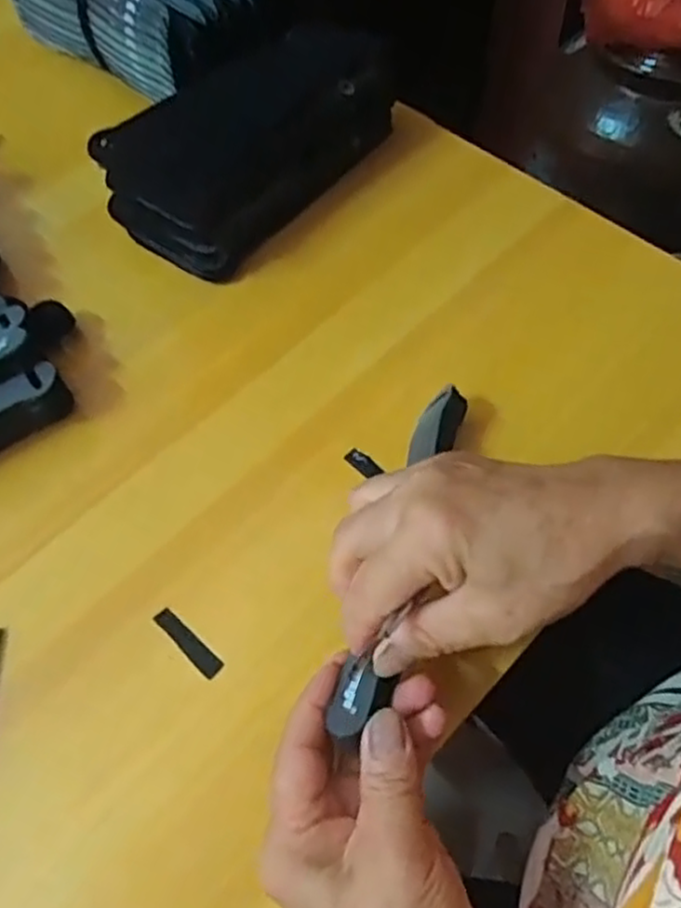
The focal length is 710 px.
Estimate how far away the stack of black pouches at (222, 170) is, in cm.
47.9
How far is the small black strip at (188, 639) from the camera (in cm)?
35.7
